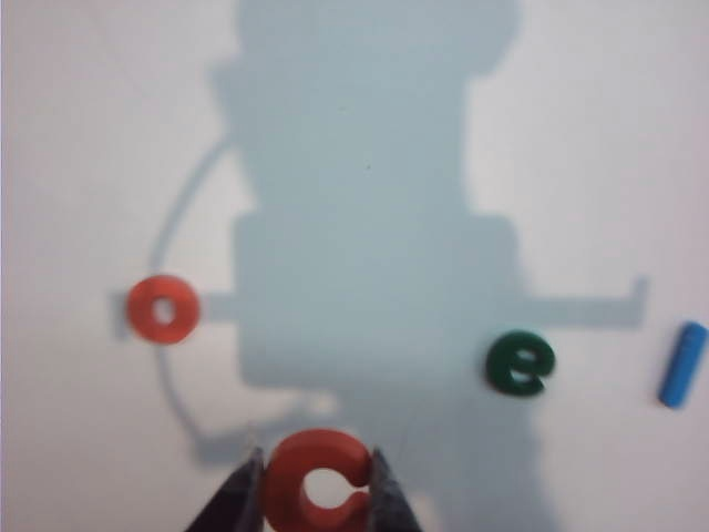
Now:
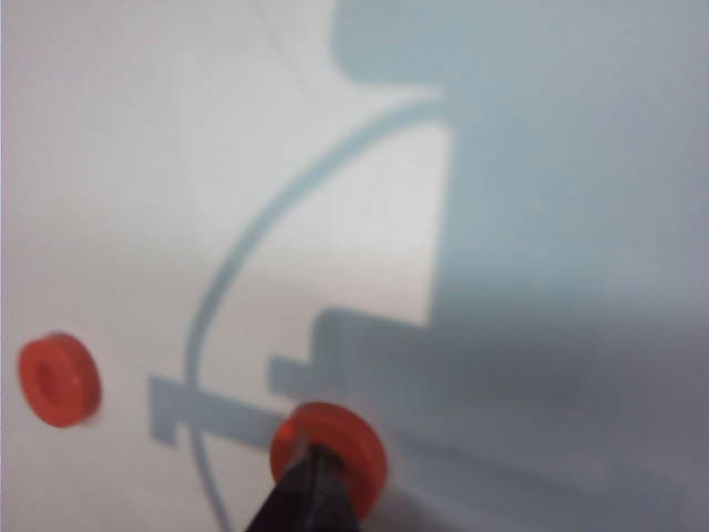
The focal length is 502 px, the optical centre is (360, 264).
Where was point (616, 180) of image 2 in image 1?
[309, 148]
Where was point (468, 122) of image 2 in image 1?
[242, 119]
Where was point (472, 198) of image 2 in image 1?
[247, 157]
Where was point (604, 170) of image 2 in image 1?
[304, 144]
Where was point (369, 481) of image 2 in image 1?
[198, 318]
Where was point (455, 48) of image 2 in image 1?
[234, 82]
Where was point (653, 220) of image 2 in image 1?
[325, 166]
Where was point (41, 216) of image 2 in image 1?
out of view
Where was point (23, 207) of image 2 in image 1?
out of view
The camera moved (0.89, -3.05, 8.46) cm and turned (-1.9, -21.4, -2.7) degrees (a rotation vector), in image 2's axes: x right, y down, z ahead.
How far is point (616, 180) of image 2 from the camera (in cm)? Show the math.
In image 1: (309, 148)
Lens distortion: small
Corrected for the turn = (309, 148) rotated by (1.9, 21.4, 2.7) degrees = (507, 128)
Shift in x = 507 − 616 = -109 px
Pixels from centre = 507 − 360 = 147 px
Depth = (focal length × move right − pixels from centre × move ahead) ÷ shift = (502 × 0.89 − 147 × 8.46) ÷ (-109) = (446.78 − 1243.62) ÷ (-109) = -796.84 ÷ (-109) = 7.3 cm
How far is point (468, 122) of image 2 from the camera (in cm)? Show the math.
In image 1: (242, 119)
Lens distortion: small
Corrected for the turn = (242, 119) rotated by (1.9, 21.4, 2.7) degrees = (439, 102)
Shift in x = 439 − 468 = -29 px
Pixels from centre = 439 − 360 = 79 px
Depth = (focal length × move right − pixels from centre × move ahead) ÷ shift = (502 × 0.89 − 79 × 8.46) ÷ (-29) = (446.78 − 668.34) ÷ (-29) = -221.56 ÷ (-29) = 7.6 cm
